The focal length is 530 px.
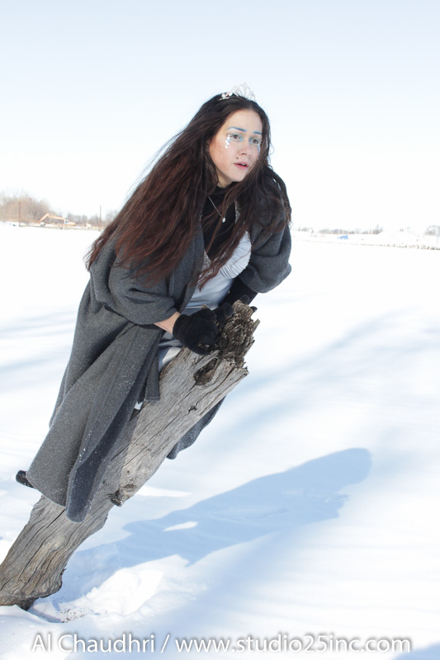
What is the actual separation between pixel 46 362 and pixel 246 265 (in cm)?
385

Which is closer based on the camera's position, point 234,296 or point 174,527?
point 234,296

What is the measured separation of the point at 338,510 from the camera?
2.87 meters

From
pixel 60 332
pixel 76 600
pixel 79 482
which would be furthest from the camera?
pixel 60 332

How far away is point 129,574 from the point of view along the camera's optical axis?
7.41 ft

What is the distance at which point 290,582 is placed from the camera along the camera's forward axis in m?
2.22

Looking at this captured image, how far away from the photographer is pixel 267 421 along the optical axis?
4039 mm

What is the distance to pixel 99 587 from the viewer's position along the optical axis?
7.30 feet

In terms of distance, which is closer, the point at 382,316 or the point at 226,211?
the point at 226,211

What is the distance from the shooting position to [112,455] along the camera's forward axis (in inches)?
74.7

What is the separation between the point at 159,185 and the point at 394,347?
545 cm

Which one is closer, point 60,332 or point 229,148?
point 229,148

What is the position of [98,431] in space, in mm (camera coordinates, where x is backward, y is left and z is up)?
(-1747, 397, -331)

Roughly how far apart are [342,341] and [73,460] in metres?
5.44

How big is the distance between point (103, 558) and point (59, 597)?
0.79ft

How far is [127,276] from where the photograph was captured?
1647 mm

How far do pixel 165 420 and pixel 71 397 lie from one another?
333 millimetres

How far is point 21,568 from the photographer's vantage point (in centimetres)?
203

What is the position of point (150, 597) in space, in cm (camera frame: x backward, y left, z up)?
(-210, 27, -105)

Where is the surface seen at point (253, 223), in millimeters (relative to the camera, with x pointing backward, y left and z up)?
(-1876, -119, 372)

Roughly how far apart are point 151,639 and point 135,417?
2.53 feet

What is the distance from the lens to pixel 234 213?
1.88 meters

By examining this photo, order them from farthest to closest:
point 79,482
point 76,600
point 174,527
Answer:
point 174,527
point 76,600
point 79,482
